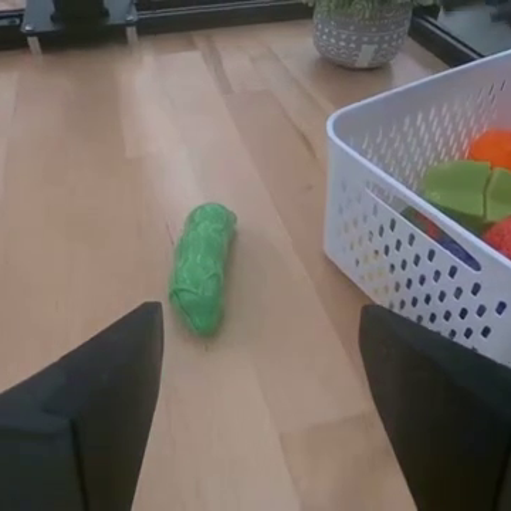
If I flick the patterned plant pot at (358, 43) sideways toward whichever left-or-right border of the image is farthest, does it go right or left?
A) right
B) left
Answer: B)
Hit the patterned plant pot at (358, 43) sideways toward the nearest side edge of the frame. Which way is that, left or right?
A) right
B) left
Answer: A)
